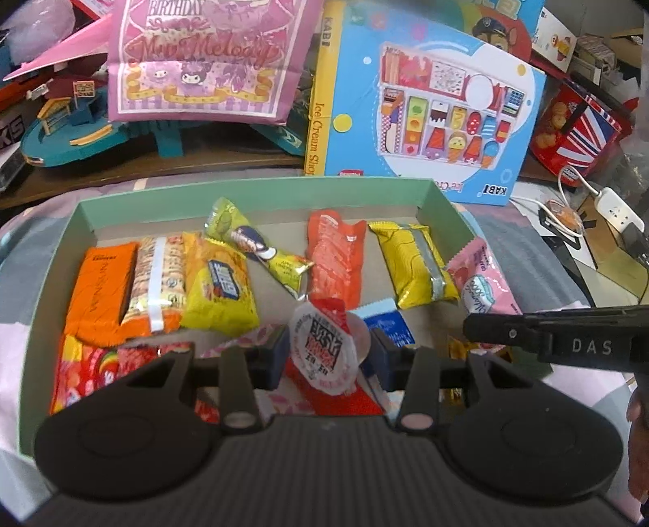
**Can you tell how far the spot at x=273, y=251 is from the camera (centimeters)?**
24.6

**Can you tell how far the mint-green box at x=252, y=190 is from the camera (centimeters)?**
27.5

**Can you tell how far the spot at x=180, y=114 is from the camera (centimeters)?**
26.8

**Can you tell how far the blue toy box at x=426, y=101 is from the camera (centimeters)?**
30.2

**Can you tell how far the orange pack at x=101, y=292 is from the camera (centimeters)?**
19.8

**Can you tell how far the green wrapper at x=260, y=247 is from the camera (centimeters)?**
24.5

